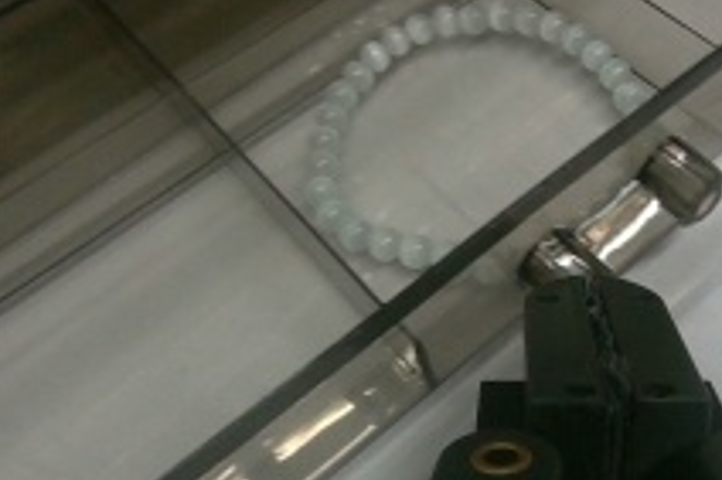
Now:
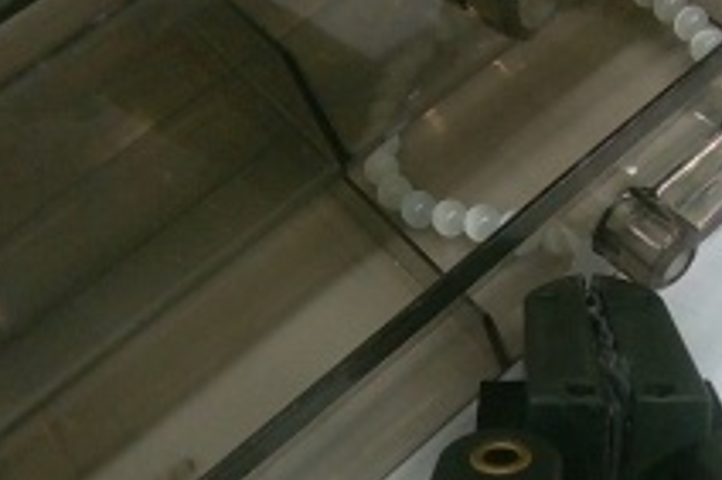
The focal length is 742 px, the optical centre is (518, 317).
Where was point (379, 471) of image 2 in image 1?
[131, 241]
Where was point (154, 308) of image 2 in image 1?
out of view
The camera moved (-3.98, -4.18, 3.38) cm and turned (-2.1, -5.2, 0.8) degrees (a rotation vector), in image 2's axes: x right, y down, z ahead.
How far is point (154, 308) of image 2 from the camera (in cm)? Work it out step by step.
Same point in image 1: out of view, so can't triangulate
Depth ≈ 11.6 cm
